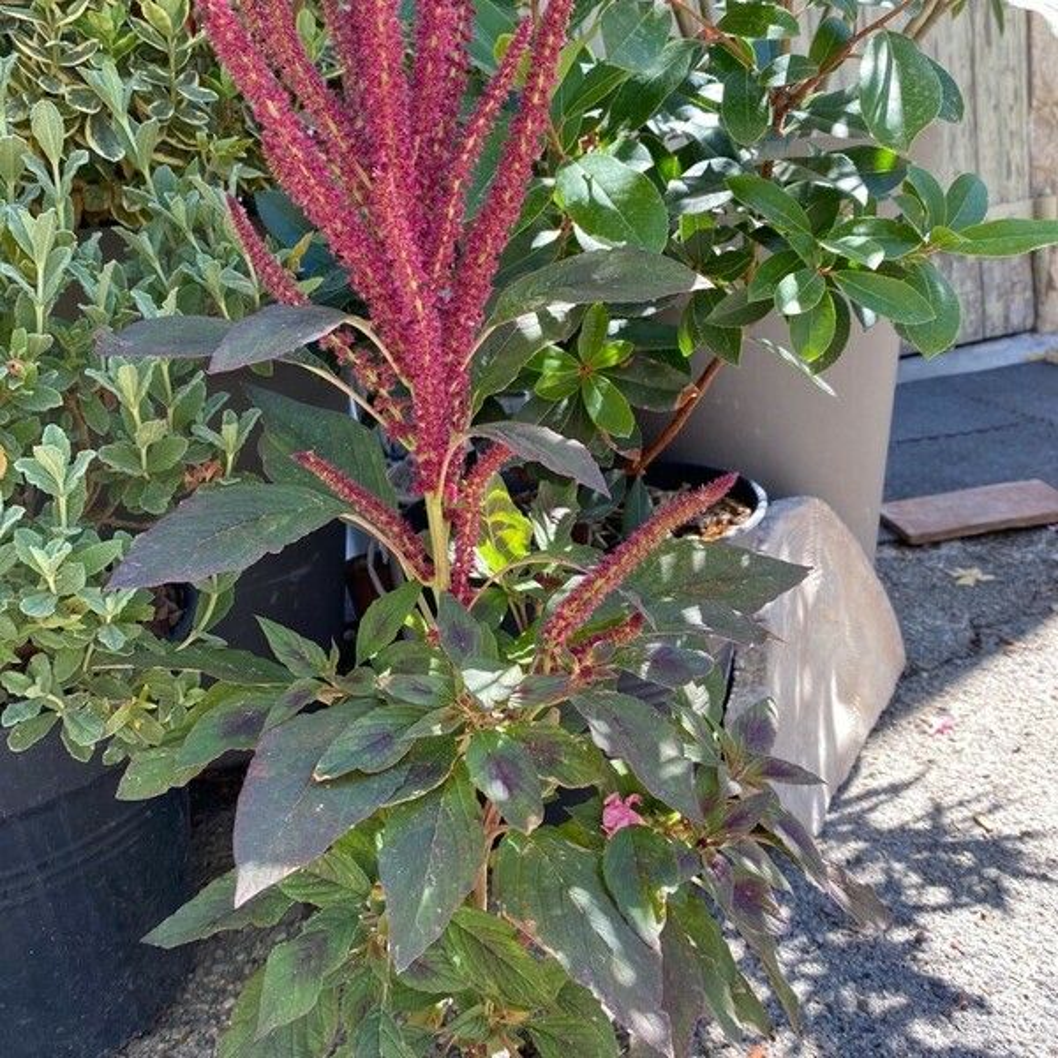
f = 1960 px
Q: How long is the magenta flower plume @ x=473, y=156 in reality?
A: ~5.6 inches
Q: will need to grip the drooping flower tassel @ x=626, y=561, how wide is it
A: ~0.7 inches
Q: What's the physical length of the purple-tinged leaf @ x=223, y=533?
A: ~5.0 inches
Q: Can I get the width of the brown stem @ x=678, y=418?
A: ~0.5 inches
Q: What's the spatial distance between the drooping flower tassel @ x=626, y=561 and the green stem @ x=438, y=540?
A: ~4.8 inches
